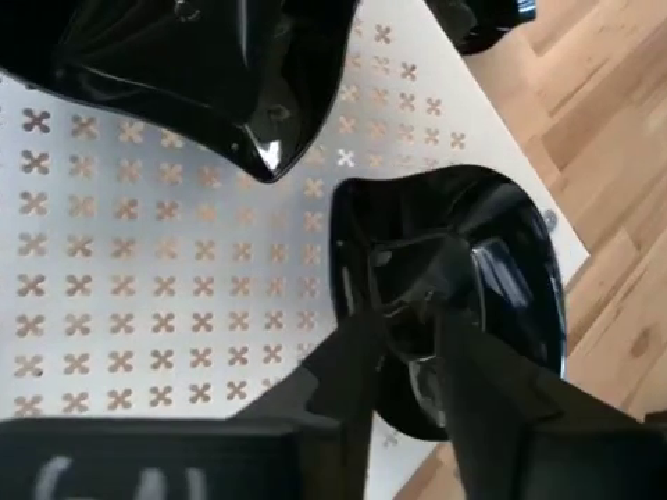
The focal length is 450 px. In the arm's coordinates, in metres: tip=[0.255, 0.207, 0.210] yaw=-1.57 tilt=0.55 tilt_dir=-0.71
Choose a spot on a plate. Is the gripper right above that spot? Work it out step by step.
Plate: pixel (482, 264)
Spot straight below the gripper: (345, 317)
Error right in the image ≈ 0.031 m
Error up in the image ≈ 0.017 m
Image right, in the arm's axes = (cos(yaw), sin(yaw)) = (cos(-1.57), sin(-1.57)) = (0.001, -1.000)
Image up, in the arm's axes = (-sin(yaw), cos(yaw)) = (1.000, 0.001)
Move = error right × image right + error up × image up = 0.031 × (0.001, -1.000) + 0.017 × (1.000, 0.001) = (0.017, -0.031) m
Target = tip + move = (0.255, 0.207) + (0.017, -0.031) = (0.272, 0.176) m
Distance to move = √(0.017² + (-0.031)²) = 0.035 m
Lined up (within 0.02 m)? 0.035 ≥ 0.02, so no
